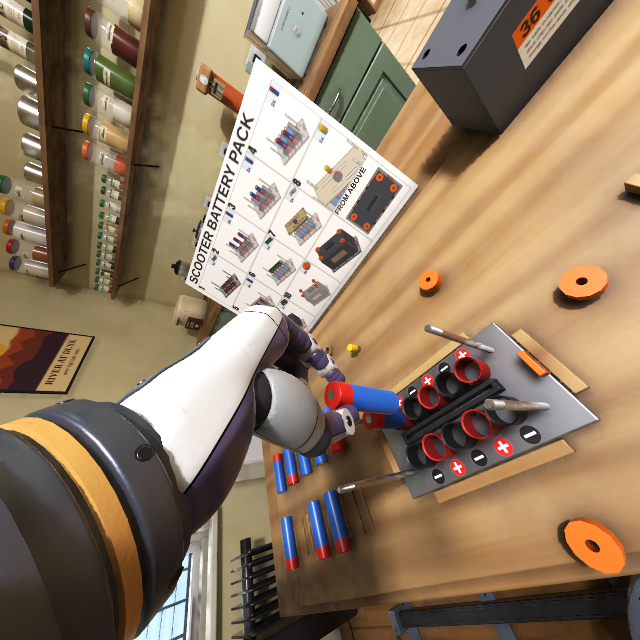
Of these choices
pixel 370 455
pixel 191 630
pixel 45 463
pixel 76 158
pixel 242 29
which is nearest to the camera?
pixel 45 463

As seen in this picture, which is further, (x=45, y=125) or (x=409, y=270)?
(x=45, y=125)

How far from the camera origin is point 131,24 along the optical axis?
1.003 meters

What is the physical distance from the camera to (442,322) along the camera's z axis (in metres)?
0.293

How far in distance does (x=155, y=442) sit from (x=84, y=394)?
1.963 meters

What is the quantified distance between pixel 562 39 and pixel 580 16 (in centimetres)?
1.7

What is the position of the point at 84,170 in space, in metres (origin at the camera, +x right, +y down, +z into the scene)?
(-1.405, -0.892, 1.403)

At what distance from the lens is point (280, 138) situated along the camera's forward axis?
0.380 m

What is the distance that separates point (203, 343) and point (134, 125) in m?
1.707

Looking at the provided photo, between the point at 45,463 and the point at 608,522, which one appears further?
the point at 608,522

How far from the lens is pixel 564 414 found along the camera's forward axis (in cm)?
18.7

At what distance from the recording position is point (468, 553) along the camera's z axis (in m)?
0.224

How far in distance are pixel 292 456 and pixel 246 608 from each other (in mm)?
1148

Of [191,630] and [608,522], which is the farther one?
[191,630]

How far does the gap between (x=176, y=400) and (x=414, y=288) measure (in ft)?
1.078

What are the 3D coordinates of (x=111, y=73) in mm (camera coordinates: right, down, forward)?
(-942, -1113, 1062)

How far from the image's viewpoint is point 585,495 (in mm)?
176

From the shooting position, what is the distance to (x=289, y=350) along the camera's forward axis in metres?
0.169

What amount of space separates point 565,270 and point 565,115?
0.542 ft

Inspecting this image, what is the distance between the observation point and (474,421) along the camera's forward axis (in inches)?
9.23

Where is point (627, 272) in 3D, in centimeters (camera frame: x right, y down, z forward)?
(23.9, -3.7, 18.3)

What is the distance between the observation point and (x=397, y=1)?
7.188 ft

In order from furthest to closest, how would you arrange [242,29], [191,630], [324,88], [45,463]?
[242,29]
[191,630]
[324,88]
[45,463]
